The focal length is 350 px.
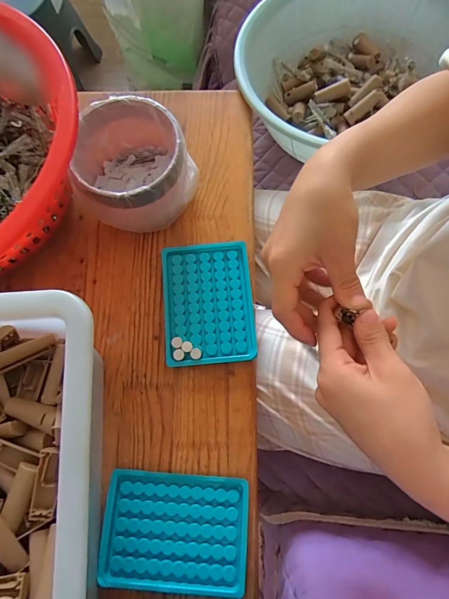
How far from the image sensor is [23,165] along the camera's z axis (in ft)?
1.22

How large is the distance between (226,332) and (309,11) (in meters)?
0.50

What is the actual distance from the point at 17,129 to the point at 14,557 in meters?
0.42

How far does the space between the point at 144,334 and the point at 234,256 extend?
13.2 centimetres

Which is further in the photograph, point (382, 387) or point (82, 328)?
point (82, 328)

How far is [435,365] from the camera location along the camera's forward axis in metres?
0.31

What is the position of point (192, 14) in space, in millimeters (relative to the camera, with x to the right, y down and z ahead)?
(-67, -589, 720)

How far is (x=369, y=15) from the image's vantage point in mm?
525

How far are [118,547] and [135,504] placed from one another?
0.04 m

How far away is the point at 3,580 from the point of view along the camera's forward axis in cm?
23.9

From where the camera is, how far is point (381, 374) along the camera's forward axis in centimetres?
22.0

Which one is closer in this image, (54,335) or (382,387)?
(382,387)

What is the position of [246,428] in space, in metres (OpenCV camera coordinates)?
(0.023, 0.131, 0.354)

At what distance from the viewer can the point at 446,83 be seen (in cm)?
29.2

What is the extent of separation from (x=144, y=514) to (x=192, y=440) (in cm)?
7.8

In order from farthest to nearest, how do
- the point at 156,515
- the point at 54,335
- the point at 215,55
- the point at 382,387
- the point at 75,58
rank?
the point at 75,58 > the point at 215,55 > the point at 156,515 > the point at 54,335 > the point at 382,387

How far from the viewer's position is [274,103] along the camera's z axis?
546mm

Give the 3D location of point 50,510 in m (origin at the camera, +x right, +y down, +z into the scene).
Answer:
(-0.131, 0.159, 0.262)

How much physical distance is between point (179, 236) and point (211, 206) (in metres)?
0.05

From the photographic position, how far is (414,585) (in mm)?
302

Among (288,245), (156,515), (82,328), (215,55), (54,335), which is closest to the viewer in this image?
(288,245)

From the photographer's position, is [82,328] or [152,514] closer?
[82,328]

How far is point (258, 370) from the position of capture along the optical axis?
0.38 metres
